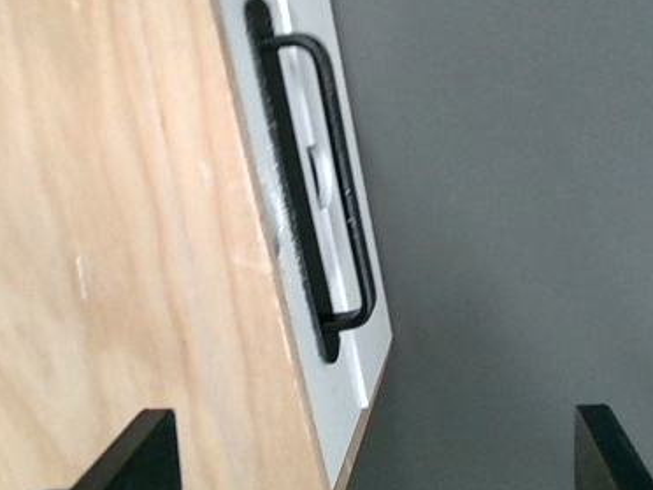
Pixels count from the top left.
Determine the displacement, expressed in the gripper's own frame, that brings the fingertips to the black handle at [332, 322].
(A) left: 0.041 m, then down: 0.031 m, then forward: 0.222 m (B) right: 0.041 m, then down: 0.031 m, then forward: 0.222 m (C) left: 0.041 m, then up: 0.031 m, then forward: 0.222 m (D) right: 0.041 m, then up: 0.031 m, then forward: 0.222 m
A
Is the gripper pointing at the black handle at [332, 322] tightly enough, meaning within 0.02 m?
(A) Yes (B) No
B
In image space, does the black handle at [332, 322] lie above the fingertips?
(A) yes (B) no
A
